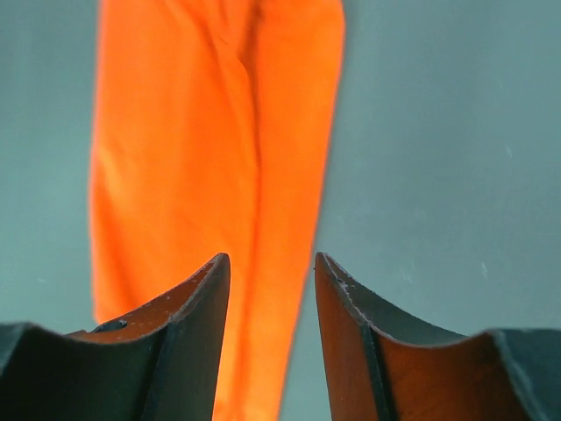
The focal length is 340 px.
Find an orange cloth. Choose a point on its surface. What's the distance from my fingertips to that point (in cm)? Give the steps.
Where the fingertips would meet: at (271, 260), depth ≈ 14.9 cm
Orange cloth: at (215, 96), depth ≈ 25.2 cm
Forward = object depth - fingertip depth = 25.2 - 14.9 = 10.3 cm
Right of the fingertips ≈ -4.4 cm
Down from the fingertips ≈ -10.7 cm
Distance = sqrt(forward^2 + right^2 + down^2) = sqrt(10.3^2 + (-4.4)^2 + (-10.7)^2) = 15.5 cm
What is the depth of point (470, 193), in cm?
24.3
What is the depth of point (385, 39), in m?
0.24
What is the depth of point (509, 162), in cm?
23.8
